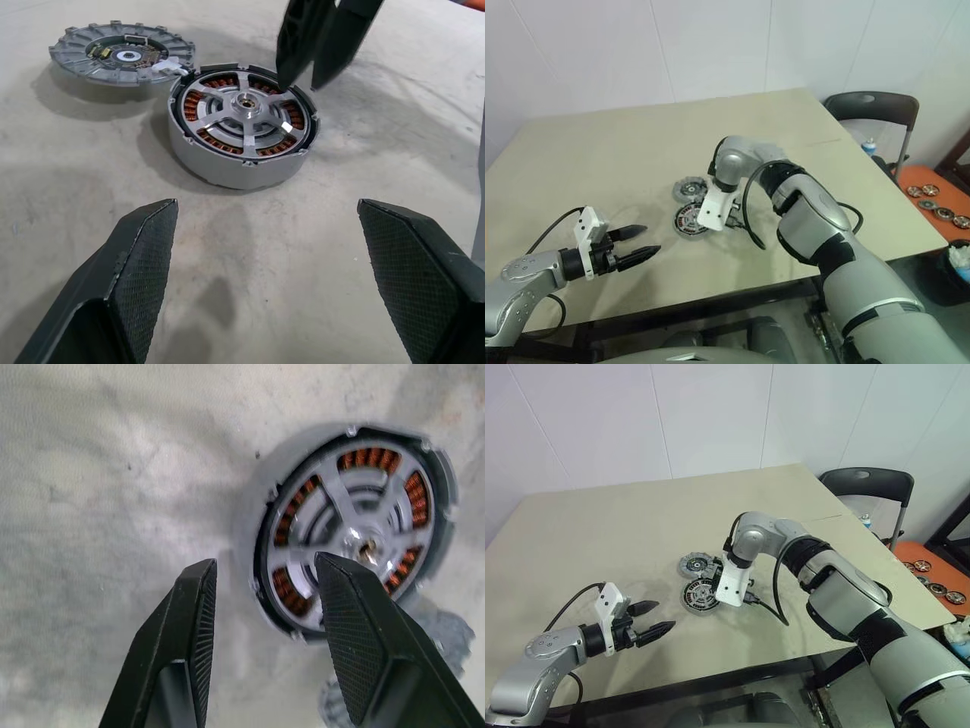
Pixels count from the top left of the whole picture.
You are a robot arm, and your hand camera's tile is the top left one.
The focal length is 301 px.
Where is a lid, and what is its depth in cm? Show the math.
Position in the image: (122, 53)
Edge pixels: (51, 46), (192, 61)
Apparent size = √((192 − 51)² + (61 − 46)²) = 142 px
True size ≈ 9.3 cm
Depth = focal length × true size ÷ apparent size = 301 × 9.3 ÷ 142 = 19.7 cm
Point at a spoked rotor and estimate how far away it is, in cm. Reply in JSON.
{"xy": [244, 115], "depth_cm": 18.3}
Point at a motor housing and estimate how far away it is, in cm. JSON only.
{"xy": [241, 132], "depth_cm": 17.7}
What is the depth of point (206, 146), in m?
0.163
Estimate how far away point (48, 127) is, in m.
0.186
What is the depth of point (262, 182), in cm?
17.6
